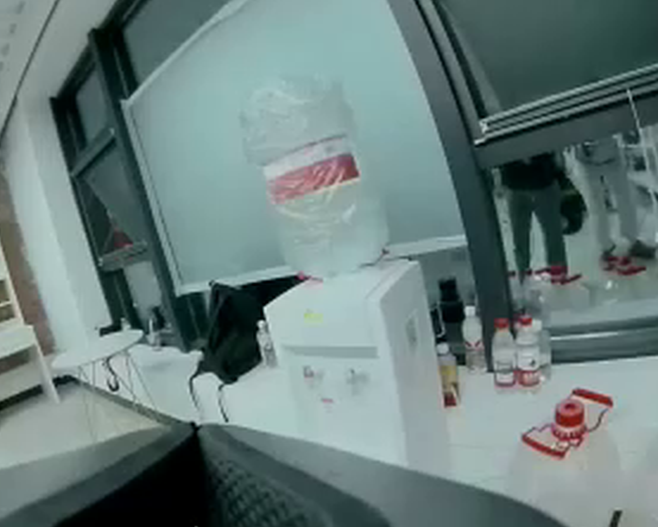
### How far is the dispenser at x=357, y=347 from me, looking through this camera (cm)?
80.9 centimeters

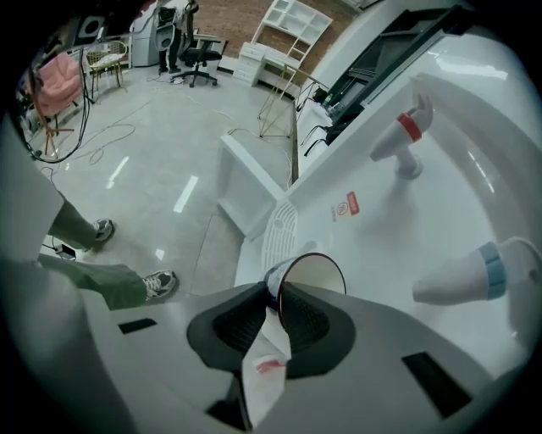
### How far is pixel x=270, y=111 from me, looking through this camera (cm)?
160.7 centimeters

